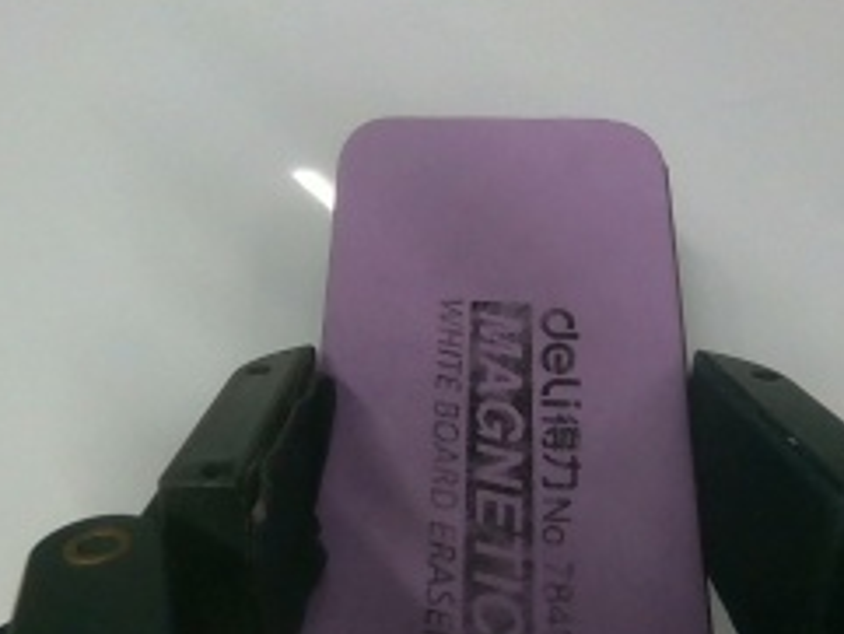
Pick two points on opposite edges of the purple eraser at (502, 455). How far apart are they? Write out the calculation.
True size ≈ 4.0 cm
Endpoints: (330, 455), (688, 455)
Apparent size = 688 - 330 = 358 px
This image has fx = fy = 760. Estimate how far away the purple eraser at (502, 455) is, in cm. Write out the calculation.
Depth = focal length × true size / apparent size = 760 × 4.0 / 358 = 8.5 cm
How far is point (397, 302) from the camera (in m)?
0.09
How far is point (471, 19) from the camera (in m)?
0.16
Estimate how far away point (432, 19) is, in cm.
16.3
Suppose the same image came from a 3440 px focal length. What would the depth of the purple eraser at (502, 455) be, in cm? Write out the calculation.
Depth = focal length × true size / apparent size = 3440 × 4.0 / 358 = 38.4 cm
